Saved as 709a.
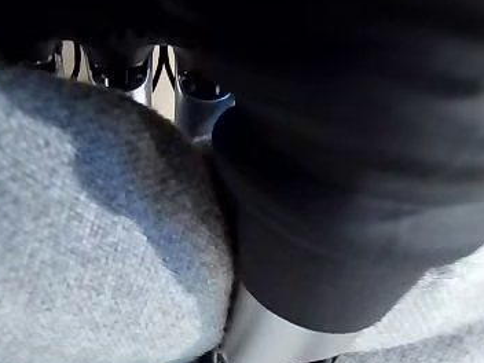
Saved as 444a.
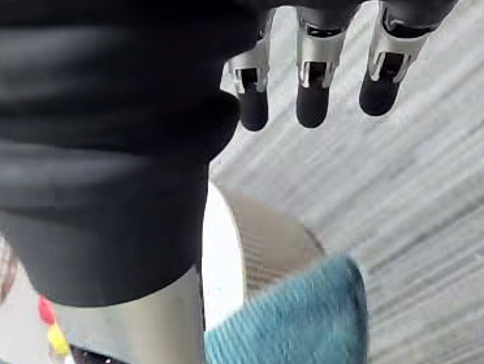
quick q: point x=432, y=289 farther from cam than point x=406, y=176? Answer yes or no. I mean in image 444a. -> no
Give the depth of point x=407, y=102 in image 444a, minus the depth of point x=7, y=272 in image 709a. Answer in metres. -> 0.739
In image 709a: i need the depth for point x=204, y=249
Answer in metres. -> 0.067
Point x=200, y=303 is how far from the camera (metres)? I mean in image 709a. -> 0.067
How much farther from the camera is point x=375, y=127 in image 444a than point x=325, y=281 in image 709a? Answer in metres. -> 0.770
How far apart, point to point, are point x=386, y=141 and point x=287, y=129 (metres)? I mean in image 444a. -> 0.307
